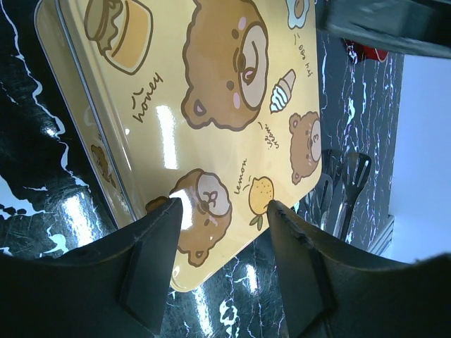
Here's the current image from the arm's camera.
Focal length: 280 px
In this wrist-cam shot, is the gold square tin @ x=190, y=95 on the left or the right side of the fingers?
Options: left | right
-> left
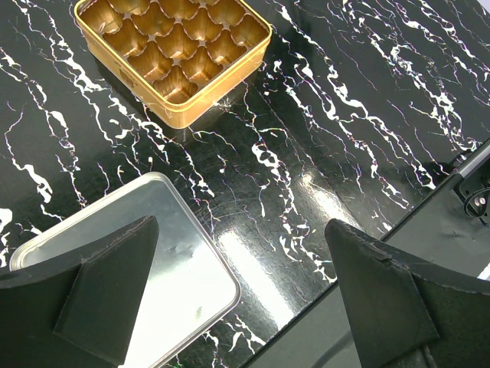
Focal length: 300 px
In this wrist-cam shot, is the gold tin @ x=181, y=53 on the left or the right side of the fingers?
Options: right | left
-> left
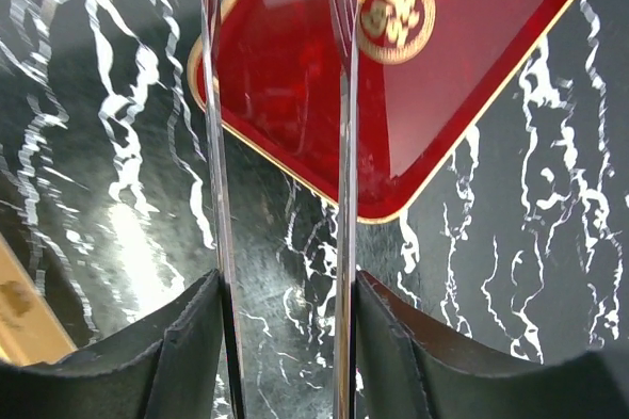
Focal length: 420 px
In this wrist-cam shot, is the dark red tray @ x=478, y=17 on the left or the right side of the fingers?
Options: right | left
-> right
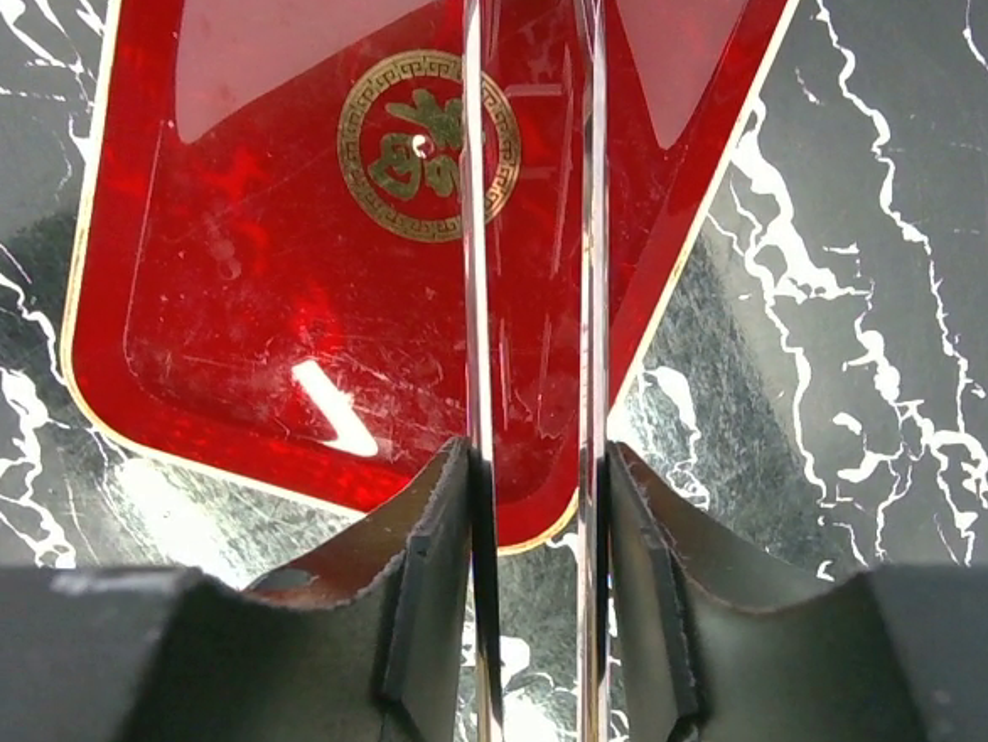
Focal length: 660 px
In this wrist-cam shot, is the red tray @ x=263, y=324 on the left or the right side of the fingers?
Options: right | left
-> left
